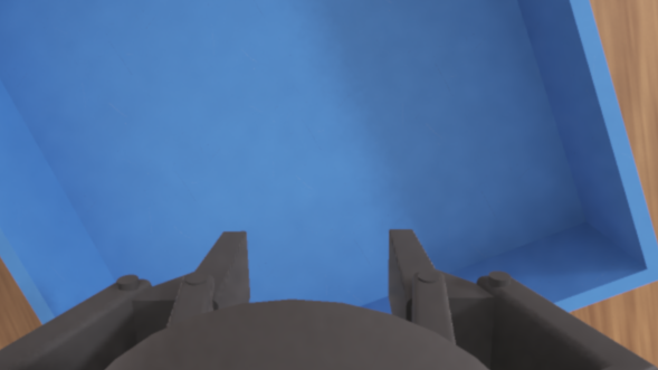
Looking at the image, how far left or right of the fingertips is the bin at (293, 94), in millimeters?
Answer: left: 14 millimeters
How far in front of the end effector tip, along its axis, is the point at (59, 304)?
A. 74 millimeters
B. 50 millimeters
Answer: B
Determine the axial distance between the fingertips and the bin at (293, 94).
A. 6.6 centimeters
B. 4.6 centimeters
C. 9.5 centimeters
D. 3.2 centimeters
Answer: C
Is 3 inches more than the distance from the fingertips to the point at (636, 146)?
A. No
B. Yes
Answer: A
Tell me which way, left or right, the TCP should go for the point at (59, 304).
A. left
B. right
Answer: A
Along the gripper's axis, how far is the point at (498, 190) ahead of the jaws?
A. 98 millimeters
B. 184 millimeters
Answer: A
